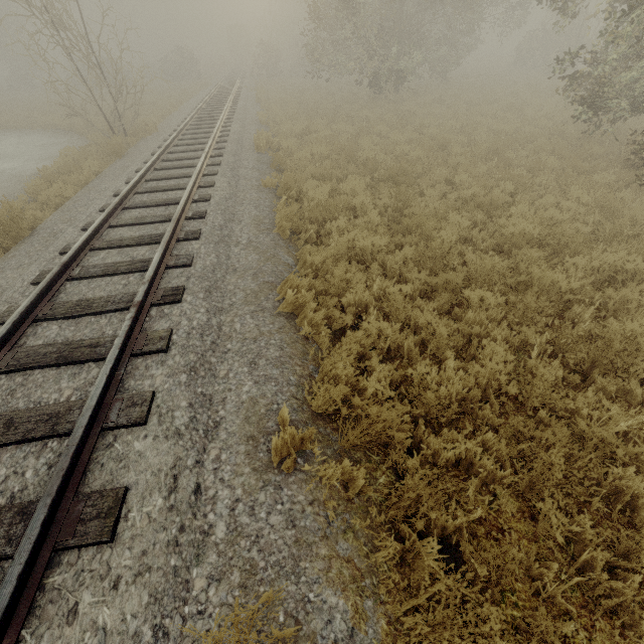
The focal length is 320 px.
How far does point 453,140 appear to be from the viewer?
12023 mm

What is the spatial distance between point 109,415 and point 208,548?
5.40 ft

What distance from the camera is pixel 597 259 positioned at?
5.56 m

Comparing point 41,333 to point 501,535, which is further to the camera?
point 41,333

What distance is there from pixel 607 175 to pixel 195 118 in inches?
676

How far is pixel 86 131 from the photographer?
17516 mm

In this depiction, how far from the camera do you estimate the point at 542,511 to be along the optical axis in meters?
2.83

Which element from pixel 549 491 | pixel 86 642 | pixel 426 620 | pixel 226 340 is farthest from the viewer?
pixel 226 340

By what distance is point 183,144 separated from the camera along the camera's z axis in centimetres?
1189

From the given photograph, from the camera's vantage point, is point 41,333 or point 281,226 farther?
point 281,226

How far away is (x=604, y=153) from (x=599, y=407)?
1095 centimetres

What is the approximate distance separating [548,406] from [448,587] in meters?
2.31

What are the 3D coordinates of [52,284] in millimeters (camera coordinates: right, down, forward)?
(-4127, -579, 4938)

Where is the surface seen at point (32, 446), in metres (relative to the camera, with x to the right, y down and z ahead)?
(-2.74, 1.18, 3.05)

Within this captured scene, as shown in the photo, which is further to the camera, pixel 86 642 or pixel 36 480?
pixel 36 480

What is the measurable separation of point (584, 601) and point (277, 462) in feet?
8.92

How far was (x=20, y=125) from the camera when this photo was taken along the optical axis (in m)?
20.3

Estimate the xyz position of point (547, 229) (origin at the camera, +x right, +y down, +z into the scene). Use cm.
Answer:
(426, -174, 607)

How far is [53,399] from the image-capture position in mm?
3443

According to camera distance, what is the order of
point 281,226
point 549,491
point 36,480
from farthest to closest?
1. point 281,226
2. point 549,491
3. point 36,480

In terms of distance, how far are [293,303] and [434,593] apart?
3463mm

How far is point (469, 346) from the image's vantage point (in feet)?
15.5

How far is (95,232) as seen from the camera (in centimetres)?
625
